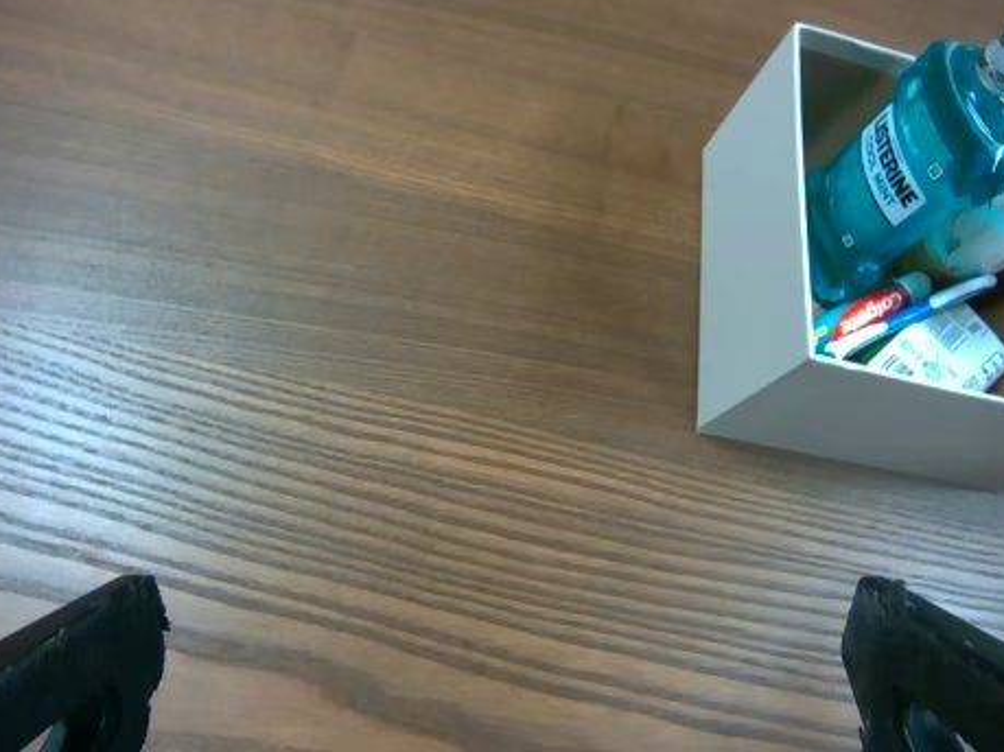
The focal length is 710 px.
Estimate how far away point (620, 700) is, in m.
0.31
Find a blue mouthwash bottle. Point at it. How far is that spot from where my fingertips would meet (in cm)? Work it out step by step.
Where the fingertips would meet: at (501, 611), depth ≈ 9.5 cm
Blue mouthwash bottle: at (932, 160), depth ≈ 31.2 cm
Ahead = object depth - fingertip depth = 31.2 - 9.5 = 21.7 cm
Right of the fingertips ≈ 18.9 cm
Down from the fingertips ≈ -12.2 cm
Straight-line distance = √(ahead² + right² + down²) = √(21.7² + 18.9² + (-12.2)²) = 31.3 cm
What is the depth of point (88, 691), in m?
0.08
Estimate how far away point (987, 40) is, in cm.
54.3
